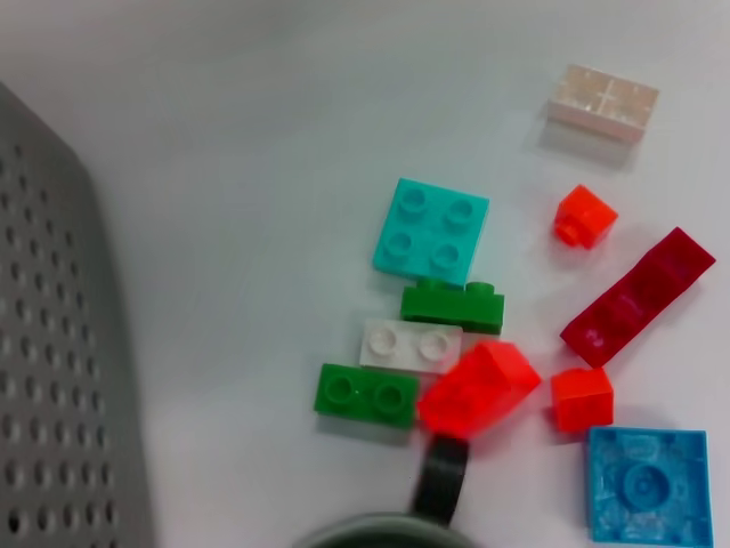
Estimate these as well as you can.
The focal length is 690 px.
1. Which half of the picture would contain the small red block seen at (582, 393), right or left, after a flip that keeps the left and right edges where they are?
(A) left
(B) right
B
2. Of the small red block seen at (582, 393) or the white block seen at (412, 347), which would a right-moving sweep hit last?
(A) the white block
(B) the small red block
B
